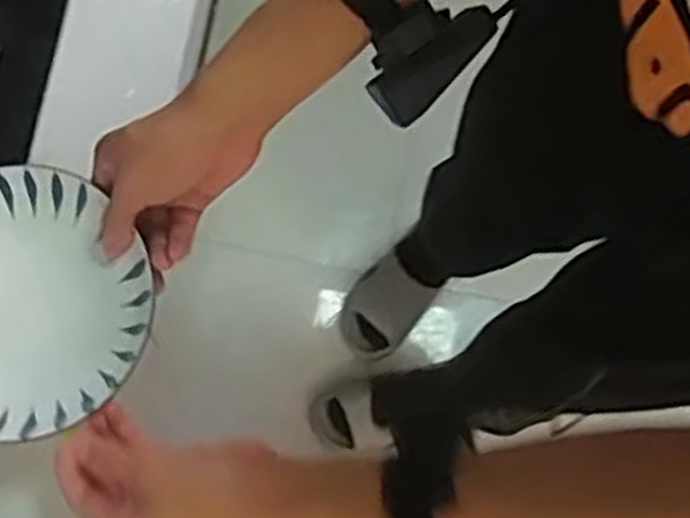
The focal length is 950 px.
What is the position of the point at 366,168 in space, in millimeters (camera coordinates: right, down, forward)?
(30, -138, 1486)

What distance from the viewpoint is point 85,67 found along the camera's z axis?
0.689 meters

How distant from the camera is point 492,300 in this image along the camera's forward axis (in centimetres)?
147.6

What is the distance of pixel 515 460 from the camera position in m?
0.477

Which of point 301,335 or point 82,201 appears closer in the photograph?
point 82,201

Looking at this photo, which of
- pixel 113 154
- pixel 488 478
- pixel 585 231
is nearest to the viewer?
pixel 488 478

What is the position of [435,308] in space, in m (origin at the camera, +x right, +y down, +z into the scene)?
(0.134, 0.077, 1.474)

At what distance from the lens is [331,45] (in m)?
0.515

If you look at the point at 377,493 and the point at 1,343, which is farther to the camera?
the point at 1,343

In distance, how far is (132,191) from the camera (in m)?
0.540

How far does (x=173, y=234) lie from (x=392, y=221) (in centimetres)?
91.8

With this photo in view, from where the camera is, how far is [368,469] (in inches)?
20.42

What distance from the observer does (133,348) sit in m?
0.572

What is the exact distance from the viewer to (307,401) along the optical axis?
139.2cm

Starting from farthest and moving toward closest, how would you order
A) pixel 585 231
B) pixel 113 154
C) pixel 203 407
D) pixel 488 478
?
1. pixel 203 407
2. pixel 585 231
3. pixel 113 154
4. pixel 488 478

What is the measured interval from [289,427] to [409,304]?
263 millimetres

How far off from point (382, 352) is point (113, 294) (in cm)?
87.6

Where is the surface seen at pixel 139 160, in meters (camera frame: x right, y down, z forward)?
(-0.115, -0.055, 0.529)

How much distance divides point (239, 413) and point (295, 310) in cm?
18.0

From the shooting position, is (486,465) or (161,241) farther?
(161,241)

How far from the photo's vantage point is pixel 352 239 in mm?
1477

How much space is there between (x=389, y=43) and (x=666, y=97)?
0.136 metres

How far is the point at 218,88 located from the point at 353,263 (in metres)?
0.957
